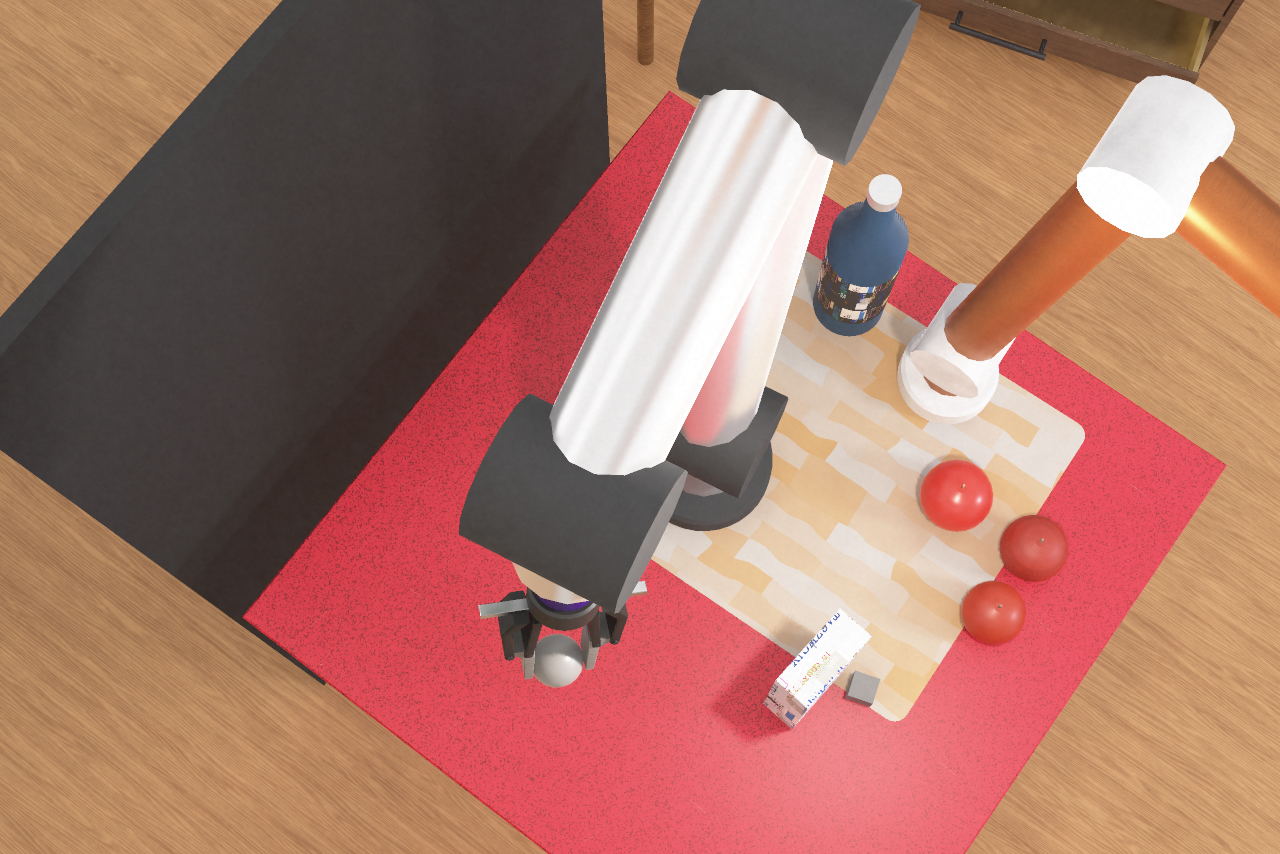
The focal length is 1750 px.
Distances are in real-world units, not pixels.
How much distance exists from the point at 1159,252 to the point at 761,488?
4.515 feet

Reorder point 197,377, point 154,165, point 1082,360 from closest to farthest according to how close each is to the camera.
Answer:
point 154,165 → point 197,377 → point 1082,360

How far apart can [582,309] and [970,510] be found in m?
0.461

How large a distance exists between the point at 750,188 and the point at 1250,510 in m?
1.932

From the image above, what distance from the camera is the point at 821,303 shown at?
1821 millimetres

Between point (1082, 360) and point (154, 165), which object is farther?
point (1082, 360)

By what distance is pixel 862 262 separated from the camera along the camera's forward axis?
1670 mm

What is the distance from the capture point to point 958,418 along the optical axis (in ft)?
5.936

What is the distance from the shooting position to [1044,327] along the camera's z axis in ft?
9.360

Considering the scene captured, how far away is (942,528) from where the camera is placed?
1772mm

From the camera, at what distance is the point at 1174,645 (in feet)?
8.893

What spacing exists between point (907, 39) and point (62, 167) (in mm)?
2165

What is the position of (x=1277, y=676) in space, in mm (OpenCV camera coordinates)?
(985, 385, 2697)

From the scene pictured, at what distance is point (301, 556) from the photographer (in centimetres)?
179.8

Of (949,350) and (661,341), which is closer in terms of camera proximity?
(661,341)

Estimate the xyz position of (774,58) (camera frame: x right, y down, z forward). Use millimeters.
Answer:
(81, -222, 1051)

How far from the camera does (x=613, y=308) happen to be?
1.120 m

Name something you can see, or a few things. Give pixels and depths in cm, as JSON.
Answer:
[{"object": "box", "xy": [816, 668], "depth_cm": 158.5}, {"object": "ball", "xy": [557, 660], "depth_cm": 138.0}]
